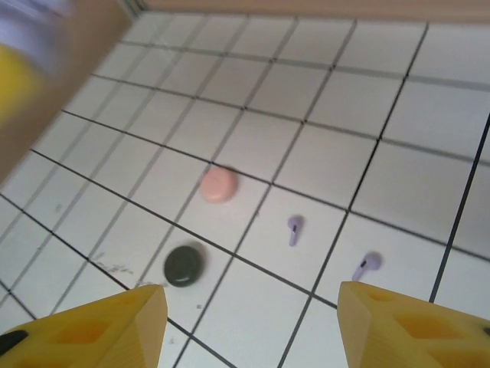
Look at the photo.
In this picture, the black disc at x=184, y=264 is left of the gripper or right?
left

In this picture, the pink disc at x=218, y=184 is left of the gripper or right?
left

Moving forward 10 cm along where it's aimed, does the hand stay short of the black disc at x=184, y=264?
yes

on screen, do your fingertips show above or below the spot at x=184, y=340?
above

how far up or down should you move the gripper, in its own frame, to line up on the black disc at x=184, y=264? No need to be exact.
down by 17 cm

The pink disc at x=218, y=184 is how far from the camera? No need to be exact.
39 cm

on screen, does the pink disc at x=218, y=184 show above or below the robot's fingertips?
above

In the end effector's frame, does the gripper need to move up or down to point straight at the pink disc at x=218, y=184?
down

